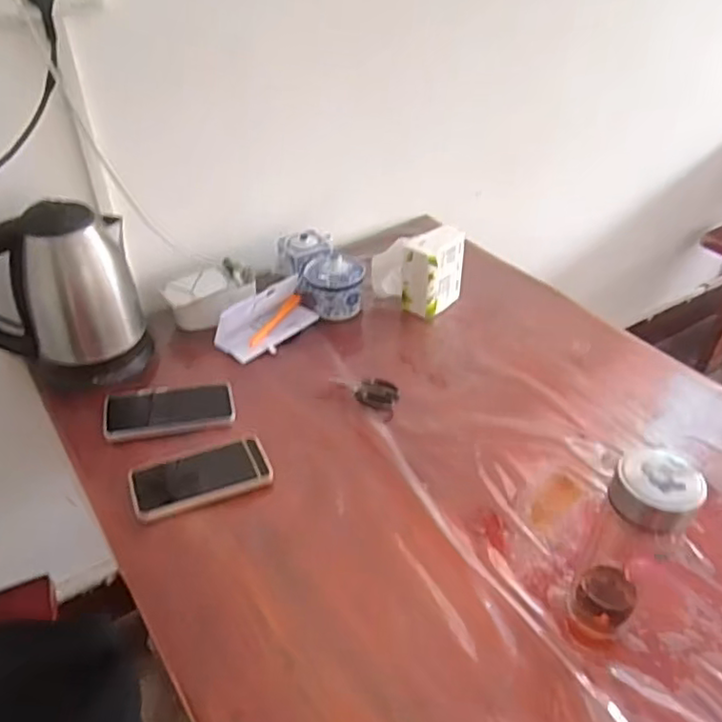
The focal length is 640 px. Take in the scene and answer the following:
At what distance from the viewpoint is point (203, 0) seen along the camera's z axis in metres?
1.019

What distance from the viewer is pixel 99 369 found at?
87.8cm

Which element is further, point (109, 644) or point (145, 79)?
point (145, 79)

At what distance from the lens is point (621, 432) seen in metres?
0.827

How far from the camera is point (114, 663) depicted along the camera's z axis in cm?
82.2

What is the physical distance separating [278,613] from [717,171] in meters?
1.658

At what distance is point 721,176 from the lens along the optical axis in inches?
69.17

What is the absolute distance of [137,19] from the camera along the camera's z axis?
3.187 feet

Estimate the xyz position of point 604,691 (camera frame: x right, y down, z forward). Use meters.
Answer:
(0.217, 0.296, 0.575)

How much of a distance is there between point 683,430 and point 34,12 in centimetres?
91.2

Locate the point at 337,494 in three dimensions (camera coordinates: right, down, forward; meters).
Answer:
(-0.028, 0.156, 0.739)

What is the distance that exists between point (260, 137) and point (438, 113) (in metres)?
0.357

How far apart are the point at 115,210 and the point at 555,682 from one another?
80.5 centimetres

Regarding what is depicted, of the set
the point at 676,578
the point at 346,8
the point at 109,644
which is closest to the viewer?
the point at 676,578

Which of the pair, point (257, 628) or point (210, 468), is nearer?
point (257, 628)

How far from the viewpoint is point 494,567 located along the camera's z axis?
2.177ft

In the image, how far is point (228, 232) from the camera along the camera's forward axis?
116.4cm

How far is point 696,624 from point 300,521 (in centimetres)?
40.7

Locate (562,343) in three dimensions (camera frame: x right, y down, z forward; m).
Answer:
(0.303, -0.026, 0.982)

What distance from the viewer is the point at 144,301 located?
0.980 m

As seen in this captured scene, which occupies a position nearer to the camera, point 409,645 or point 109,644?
point 409,645

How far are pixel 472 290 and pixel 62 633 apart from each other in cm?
79.1

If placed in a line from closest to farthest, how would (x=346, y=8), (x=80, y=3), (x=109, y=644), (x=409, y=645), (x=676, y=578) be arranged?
(x=409, y=645)
(x=676, y=578)
(x=80, y=3)
(x=109, y=644)
(x=346, y=8)
